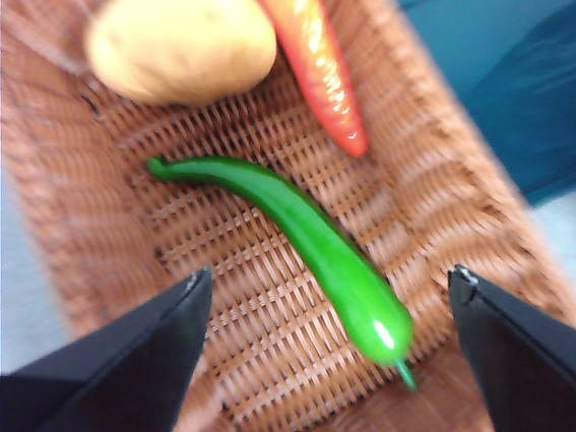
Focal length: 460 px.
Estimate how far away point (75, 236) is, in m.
0.204
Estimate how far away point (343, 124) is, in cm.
26.3
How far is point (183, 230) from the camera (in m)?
0.254
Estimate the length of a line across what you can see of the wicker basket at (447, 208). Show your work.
True size ≈ 22.9 cm
Opposite edges: (16, 188), (512, 188)
Size in the image = 512 − 16 = 496 px
